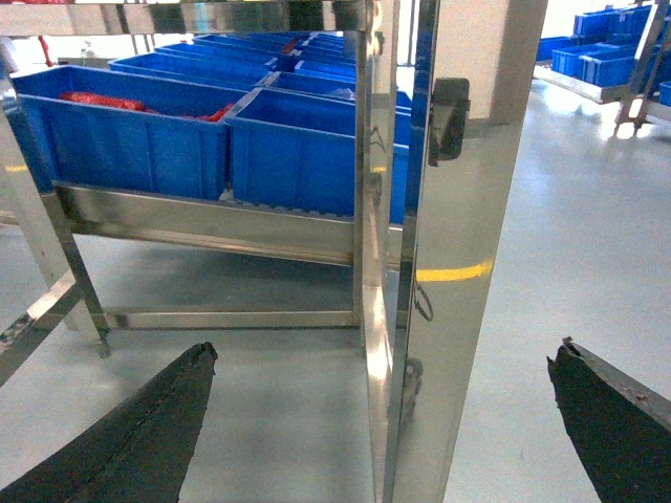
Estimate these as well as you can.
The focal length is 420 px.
Q: How far does the surface at column 143, row 435 lie from the point of view of this shot?
a. 4.0 cm b. 7.5 cm
A: b
Q: Compared with the surface at column 105, row 324, is the surface at column 640, row 422 farther from the camera?
a. Yes b. No
A: b
Q: Which is closer to where the photo was taken from, the surface at column 308, row 105 or the surface at column 175, row 481?
a. the surface at column 308, row 105 b. the surface at column 175, row 481
A: b
Q: Where along the depth axis is the surface at column 449, row 431, counting from the camera?
a. 17.8 cm b. 28.2 cm
A: b
Q: Measure the surface at column 640, row 422 to the surface at column 308, row 105, straight line.
a. 182.6 cm b. 68.4 cm c. 111.8 cm d. 41.9 cm
A: c
